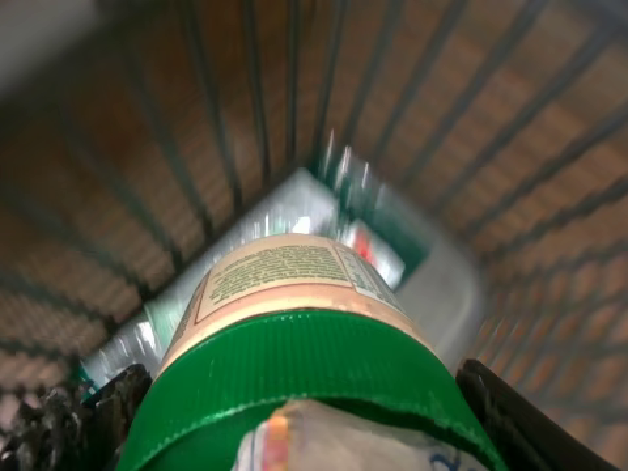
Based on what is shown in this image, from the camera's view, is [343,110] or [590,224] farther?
[343,110]

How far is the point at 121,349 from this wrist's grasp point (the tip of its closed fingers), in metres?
0.264

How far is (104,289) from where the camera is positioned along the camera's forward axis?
0.281 m

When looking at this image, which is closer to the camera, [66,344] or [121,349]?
[66,344]

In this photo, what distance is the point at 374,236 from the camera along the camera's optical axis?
1.191ft

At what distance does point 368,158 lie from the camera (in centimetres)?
37.8

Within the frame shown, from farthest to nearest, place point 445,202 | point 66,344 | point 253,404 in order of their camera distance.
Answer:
point 445,202, point 66,344, point 253,404

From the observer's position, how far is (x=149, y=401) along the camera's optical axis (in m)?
0.071

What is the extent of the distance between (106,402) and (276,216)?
290 millimetres

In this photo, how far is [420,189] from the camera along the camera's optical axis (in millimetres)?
355

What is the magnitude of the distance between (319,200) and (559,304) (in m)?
0.194

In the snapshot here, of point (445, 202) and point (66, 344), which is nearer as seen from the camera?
point (66, 344)

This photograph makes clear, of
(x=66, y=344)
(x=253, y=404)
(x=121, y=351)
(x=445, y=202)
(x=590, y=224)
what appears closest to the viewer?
(x=253, y=404)

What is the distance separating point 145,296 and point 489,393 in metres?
0.298

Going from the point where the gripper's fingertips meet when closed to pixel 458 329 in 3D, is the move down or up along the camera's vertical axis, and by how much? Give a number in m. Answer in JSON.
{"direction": "down", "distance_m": 0.041}

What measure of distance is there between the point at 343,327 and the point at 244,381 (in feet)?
0.064

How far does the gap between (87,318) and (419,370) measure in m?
0.278

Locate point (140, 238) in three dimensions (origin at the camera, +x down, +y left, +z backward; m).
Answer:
(0.002, 0.113, -0.276)

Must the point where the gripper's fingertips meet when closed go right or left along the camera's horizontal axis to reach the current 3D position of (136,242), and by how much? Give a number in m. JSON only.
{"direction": "left", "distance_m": 0.114}

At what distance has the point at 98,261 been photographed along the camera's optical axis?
0.843ft

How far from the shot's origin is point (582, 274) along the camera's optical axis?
0.258 metres

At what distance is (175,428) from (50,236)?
0.194 meters

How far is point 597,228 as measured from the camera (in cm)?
25.3

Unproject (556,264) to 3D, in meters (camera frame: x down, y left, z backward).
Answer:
(0.020, -0.162, -0.284)

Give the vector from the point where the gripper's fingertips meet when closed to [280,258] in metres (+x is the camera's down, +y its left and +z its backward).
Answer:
(-0.029, 0.006, -0.006)

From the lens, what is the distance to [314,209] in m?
0.363

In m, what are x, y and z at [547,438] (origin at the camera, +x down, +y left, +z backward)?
(0.029, -0.034, -0.061)
